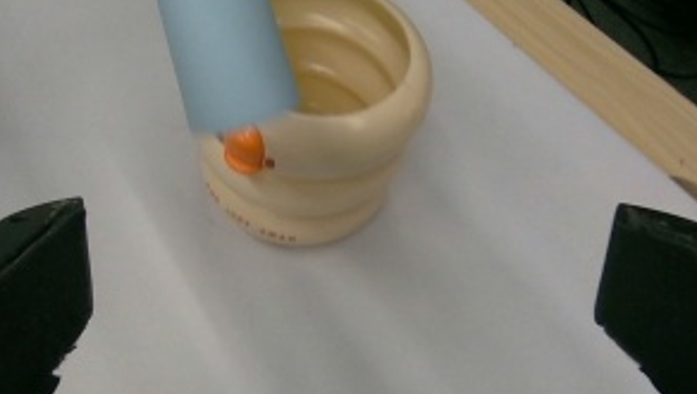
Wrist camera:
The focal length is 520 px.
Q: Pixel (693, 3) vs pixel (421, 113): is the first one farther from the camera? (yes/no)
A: Yes.
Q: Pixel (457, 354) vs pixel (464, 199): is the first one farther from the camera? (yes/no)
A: No.
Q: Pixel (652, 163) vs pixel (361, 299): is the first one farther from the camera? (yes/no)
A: Yes.
